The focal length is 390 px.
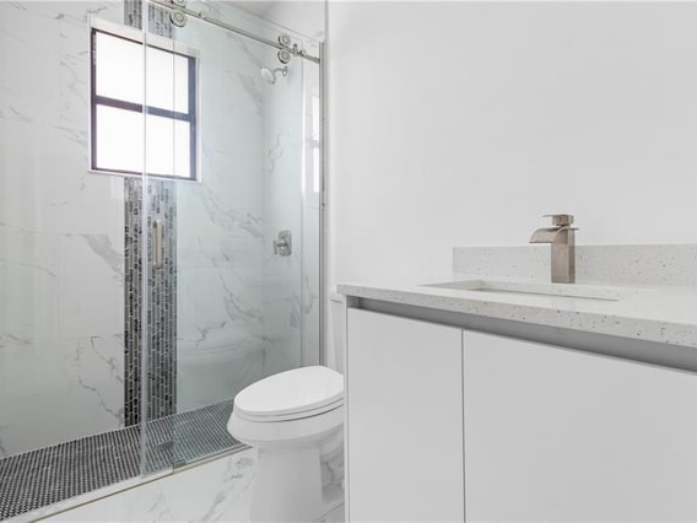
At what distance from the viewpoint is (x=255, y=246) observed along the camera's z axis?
188cm

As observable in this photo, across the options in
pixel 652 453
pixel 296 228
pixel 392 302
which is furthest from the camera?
pixel 296 228

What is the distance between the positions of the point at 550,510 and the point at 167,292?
61.0 inches

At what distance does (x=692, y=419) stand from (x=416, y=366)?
1.31 ft

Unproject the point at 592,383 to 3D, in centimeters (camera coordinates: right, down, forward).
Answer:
(32, 16, 51)

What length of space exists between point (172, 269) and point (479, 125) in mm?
1333

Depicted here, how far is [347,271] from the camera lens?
188 centimetres

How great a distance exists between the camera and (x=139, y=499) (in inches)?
56.0

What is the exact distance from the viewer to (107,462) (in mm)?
1693

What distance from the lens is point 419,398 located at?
2.42 ft

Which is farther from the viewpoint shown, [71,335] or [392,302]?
[71,335]

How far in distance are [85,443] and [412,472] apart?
1.86m

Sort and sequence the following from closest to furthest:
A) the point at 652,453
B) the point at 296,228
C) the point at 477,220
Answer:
the point at 652,453
the point at 477,220
the point at 296,228

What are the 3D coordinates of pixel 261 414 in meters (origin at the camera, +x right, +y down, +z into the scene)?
(-0.26, 0.46, 1.17)

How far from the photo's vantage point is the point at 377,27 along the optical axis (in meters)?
1.70

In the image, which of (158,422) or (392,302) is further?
(158,422)

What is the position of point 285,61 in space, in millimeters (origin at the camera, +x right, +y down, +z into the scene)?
(-320, -1006, 1946)

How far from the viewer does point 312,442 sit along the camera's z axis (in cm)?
123

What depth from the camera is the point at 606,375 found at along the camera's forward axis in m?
0.50

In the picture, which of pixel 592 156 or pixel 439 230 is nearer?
pixel 592 156

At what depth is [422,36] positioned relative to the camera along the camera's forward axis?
4.85 ft

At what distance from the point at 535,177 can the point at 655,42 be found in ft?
1.28

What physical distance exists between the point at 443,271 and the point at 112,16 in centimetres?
216
